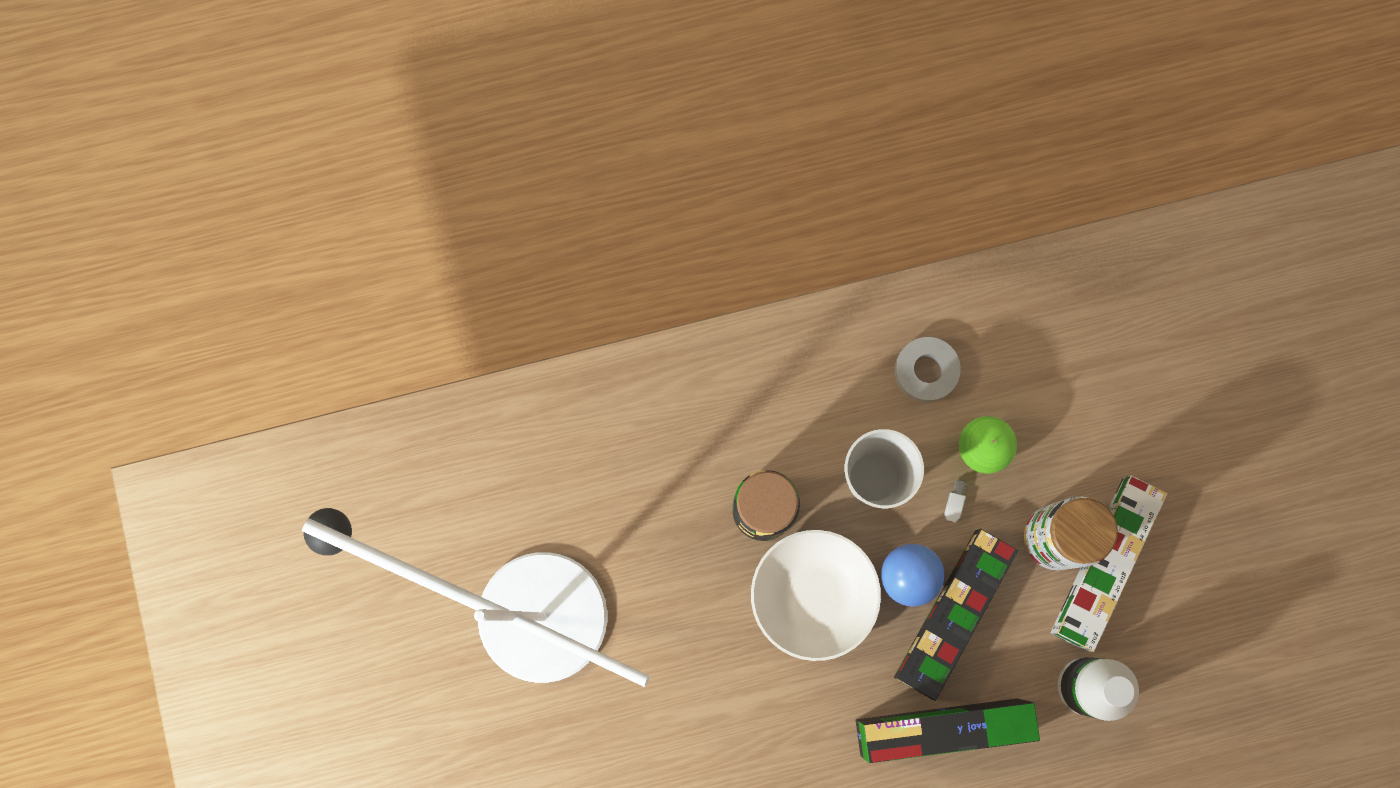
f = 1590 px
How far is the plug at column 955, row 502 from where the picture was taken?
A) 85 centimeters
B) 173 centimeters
B) 173 centimeters
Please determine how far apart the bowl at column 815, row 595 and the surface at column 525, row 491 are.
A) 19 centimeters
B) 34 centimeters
B) 34 centimeters
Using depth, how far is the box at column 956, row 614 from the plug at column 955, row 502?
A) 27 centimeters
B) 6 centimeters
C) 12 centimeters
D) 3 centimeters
C) 12 centimeters
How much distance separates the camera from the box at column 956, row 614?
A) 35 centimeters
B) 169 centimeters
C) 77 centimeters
B) 169 centimeters
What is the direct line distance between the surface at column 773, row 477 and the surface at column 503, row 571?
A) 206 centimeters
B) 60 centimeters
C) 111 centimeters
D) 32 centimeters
D) 32 centimeters
